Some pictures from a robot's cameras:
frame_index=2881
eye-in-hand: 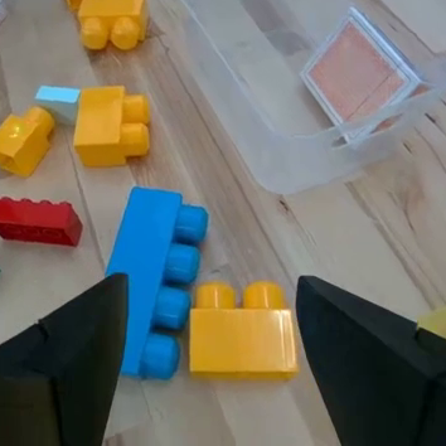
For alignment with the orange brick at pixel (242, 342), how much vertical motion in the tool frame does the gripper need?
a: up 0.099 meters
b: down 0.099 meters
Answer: b
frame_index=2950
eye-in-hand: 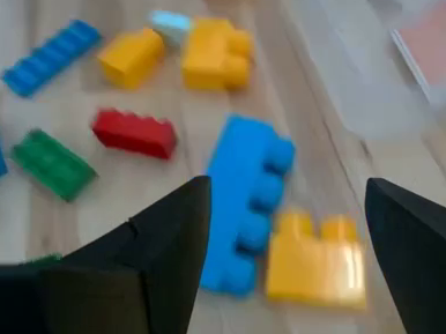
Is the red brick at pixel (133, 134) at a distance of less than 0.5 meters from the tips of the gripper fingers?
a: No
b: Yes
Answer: b
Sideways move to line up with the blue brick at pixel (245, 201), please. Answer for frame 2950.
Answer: left 0.017 meters
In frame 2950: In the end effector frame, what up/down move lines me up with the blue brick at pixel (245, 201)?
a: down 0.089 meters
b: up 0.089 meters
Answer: a
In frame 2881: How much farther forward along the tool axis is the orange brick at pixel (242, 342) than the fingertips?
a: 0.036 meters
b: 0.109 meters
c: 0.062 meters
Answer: b
